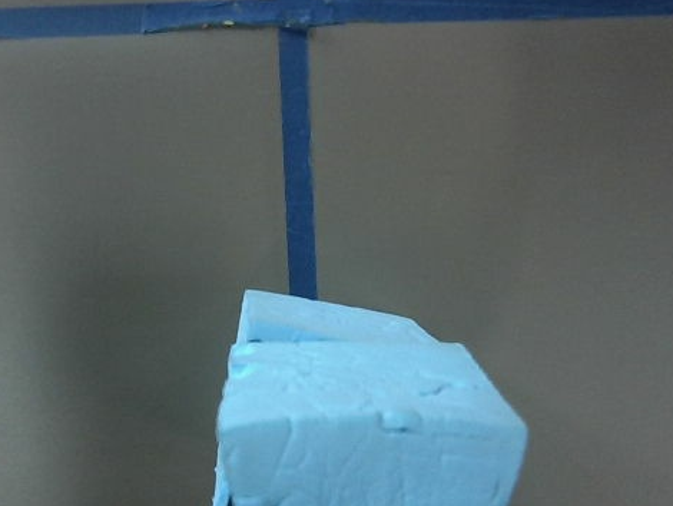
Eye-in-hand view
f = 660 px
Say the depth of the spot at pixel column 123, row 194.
Approx. 23 centimetres.
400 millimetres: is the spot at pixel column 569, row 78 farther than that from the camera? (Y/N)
N.
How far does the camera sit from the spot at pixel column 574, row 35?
Approx. 24 centimetres.
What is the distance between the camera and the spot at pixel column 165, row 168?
Approx. 23 centimetres.
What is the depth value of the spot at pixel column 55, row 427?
Approx. 23 centimetres.
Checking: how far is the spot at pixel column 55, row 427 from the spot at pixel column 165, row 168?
Approx. 10 centimetres.
